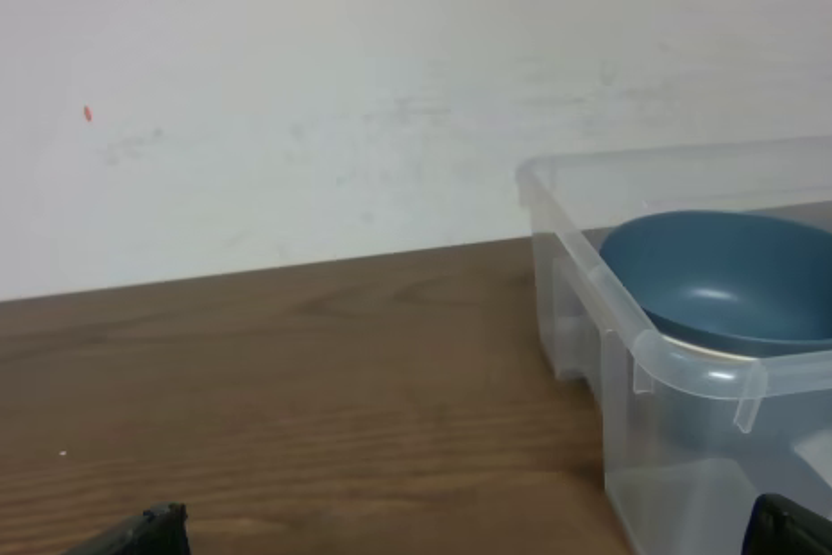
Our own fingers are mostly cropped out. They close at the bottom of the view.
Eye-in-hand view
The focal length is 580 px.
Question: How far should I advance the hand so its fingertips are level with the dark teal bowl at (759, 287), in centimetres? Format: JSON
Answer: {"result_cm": 29.7}

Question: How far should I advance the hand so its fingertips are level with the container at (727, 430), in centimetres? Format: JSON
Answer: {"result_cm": 9.5}

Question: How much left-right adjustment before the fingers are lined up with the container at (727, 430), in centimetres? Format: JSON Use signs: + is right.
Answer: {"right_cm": 9.6}

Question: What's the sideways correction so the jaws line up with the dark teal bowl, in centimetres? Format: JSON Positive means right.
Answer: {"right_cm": 20.9}

